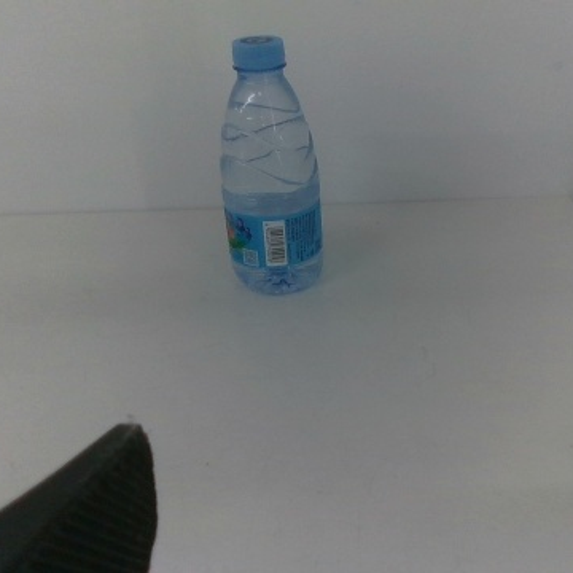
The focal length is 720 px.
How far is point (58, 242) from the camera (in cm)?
58.9
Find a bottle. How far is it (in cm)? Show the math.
Position in the image: (266, 164)
Edges: (256, 37), (281, 293)
Size in pixels = sqrt((281 - 256)^2 + (293 - 37)^2) = 257 px
True size: about 16.7 cm
Depth = focal length * true size / size in pixels = 720 * 16.7 / 257 = 46.8 cm
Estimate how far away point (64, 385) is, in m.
0.418
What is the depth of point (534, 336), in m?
0.450
